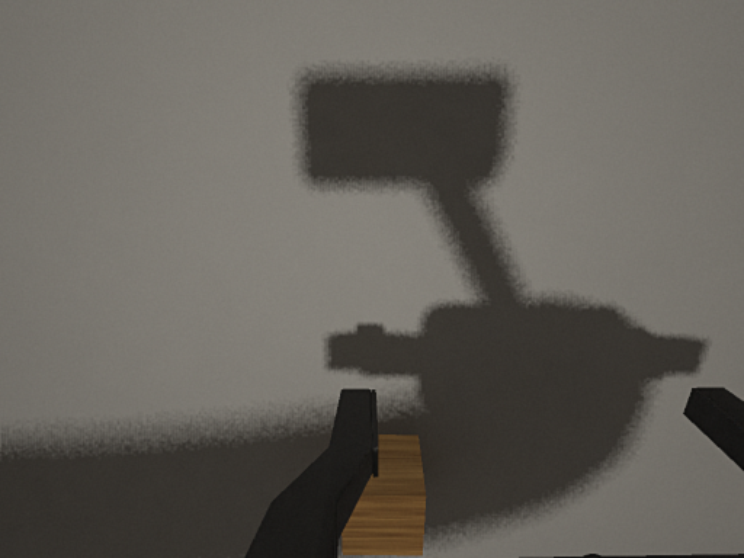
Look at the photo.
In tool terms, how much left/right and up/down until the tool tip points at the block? Left 4.0 centimetres, down 6.6 centimetres
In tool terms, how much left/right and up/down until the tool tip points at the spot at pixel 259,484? Left 10.4 centimetres, down 9.5 centimetres
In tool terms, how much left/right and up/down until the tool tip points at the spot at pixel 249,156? Left 9.1 centimetres, up 6.5 centimetres
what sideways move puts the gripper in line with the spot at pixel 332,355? Left 6.4 centimetres
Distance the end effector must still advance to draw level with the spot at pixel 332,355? 5.7 centimetres
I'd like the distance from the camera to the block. 16.9 centimetres
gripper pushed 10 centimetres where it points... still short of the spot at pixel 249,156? No
